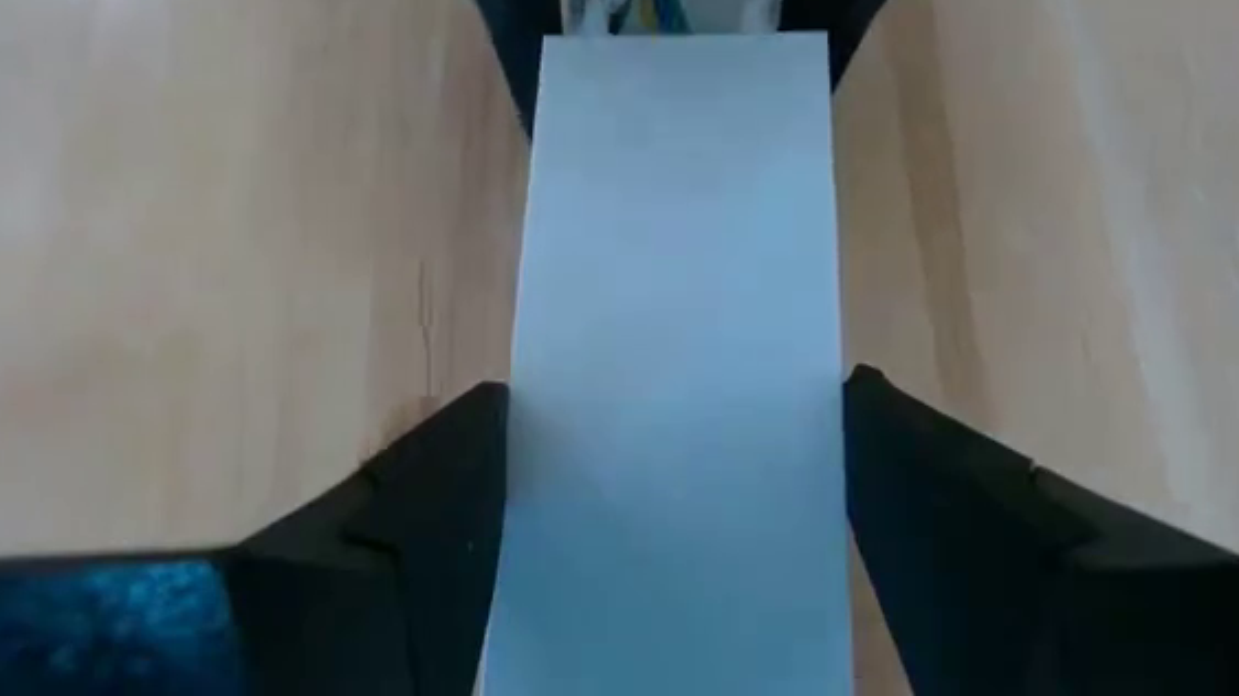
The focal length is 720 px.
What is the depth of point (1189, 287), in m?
0.164
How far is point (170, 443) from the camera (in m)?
0.164
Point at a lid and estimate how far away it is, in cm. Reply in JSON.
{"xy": [670, 344], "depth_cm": 10.2}
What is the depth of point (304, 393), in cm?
16.6
